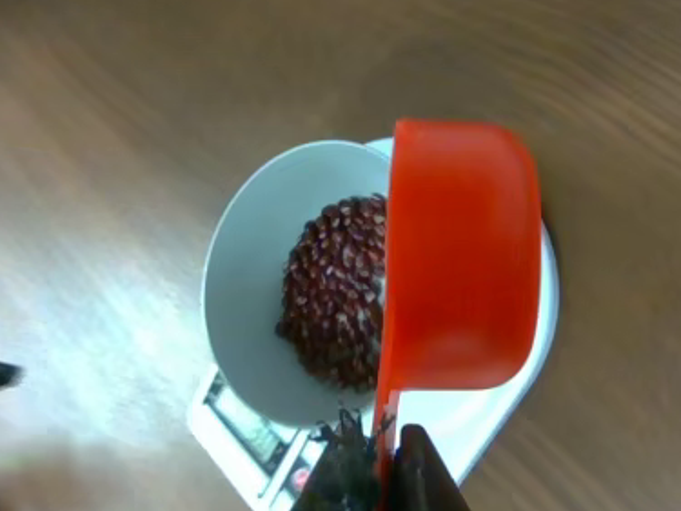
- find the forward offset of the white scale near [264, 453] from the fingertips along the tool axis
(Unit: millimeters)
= 171
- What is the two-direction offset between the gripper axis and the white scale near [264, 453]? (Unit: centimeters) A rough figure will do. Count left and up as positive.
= 7, -17
